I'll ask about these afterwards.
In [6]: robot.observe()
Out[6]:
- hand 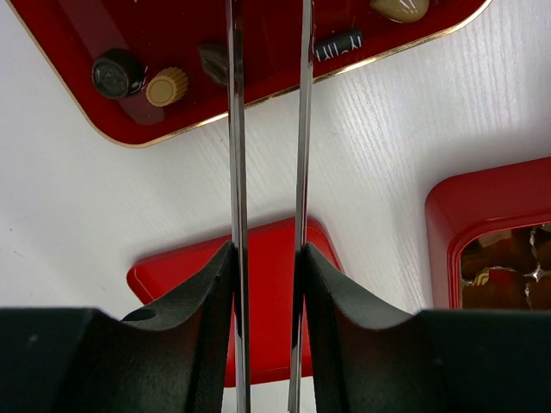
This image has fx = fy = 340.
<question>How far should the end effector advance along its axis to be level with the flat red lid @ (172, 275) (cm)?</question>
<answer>The flat red lid @ (172, 275) is 6.7 centimeters ahead.</answer>
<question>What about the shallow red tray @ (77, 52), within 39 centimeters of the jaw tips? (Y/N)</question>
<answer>Y.</answer>
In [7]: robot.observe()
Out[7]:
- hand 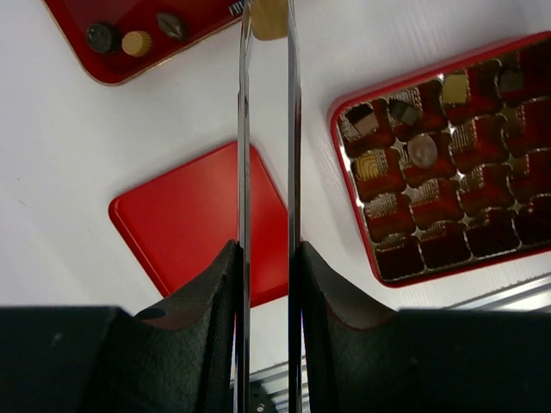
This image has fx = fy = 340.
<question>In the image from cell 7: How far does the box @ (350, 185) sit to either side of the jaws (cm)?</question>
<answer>Maybe 6.9 centimeters right.</answer>
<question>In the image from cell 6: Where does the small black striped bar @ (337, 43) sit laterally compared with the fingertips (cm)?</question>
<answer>Something like 3.6 centimeters right.</answer>
